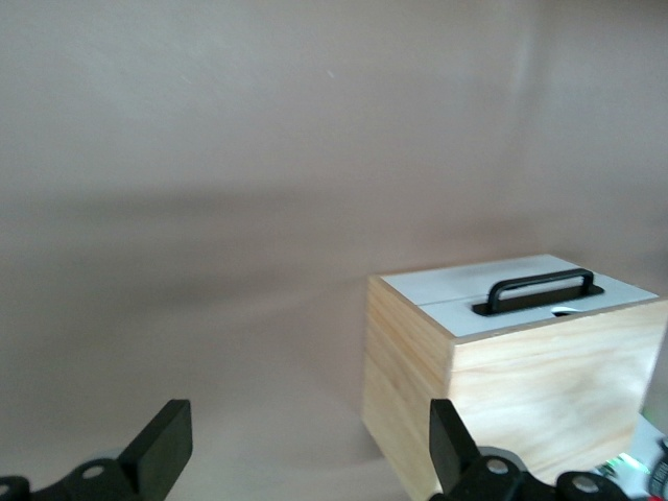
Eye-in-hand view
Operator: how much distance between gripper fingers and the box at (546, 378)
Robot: Right now, the box is 41.5 centimeters from the gripper tips.
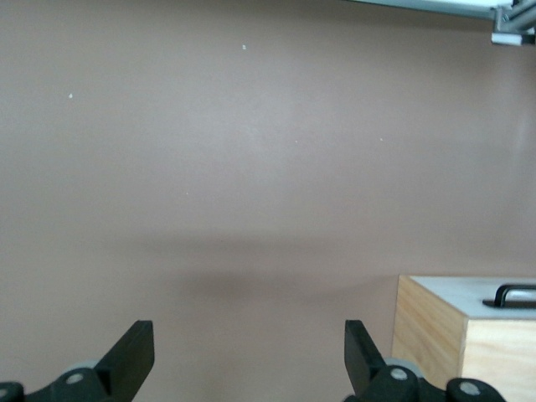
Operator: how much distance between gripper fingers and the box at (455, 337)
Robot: Right now, the box is 43.8 centimeters from the gripper tips.
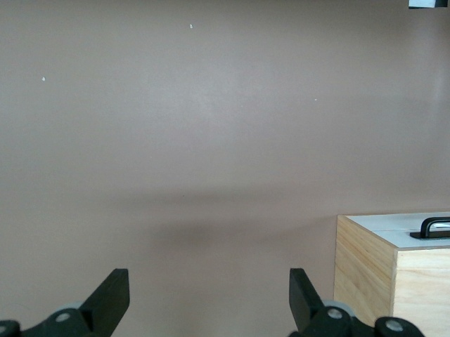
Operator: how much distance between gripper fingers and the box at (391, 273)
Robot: Right now, the box is 41.8 centimeters from the gripper tips.
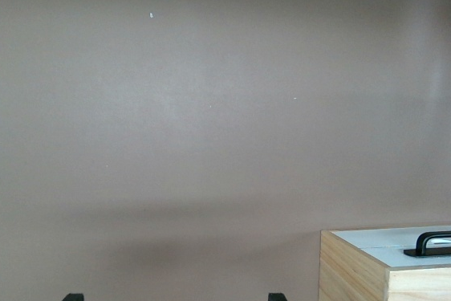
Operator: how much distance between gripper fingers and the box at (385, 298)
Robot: Right now, the box is 40.9 centimeters from the gripper tips.
